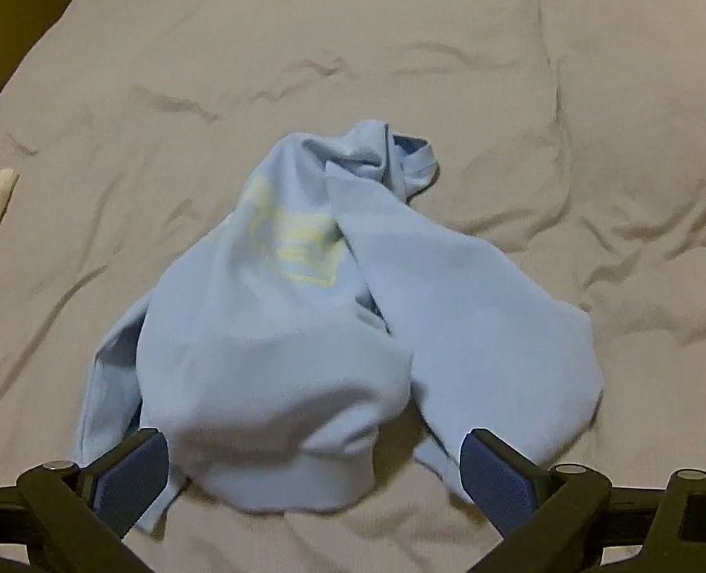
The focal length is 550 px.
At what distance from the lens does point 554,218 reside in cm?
50.6

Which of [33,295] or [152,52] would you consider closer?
[33,295]

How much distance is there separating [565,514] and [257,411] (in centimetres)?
30.3

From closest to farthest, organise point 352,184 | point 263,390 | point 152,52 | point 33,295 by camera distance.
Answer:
point 263,390 → point 352,184 → point 33,295 → point 152,52

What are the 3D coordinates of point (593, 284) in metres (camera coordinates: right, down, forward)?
(0.212, -0.004, 0.461)

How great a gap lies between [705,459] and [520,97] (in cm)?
42.9

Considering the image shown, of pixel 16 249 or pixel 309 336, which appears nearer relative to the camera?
pixel 309 336

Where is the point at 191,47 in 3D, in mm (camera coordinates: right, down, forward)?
(-268, -412, 863)

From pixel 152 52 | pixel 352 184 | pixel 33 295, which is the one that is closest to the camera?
pixel 352 184

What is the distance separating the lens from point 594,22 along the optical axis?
61.0 centimetres

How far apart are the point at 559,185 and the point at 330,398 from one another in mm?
325

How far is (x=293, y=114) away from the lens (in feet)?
2.25

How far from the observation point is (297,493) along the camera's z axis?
39.4 centimetres

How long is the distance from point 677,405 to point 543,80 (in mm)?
402

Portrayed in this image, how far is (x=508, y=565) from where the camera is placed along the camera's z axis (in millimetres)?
64

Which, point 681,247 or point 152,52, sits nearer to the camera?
point 681,247

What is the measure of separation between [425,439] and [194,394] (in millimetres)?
175

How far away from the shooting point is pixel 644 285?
0.45 metres

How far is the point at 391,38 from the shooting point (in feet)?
2.36

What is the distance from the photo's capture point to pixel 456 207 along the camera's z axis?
1.781 ft

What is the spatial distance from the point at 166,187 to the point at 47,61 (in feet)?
2.31

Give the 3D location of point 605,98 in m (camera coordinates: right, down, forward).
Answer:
(0.280, -0.209, 0.549)

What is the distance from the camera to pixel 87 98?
2.892 feet
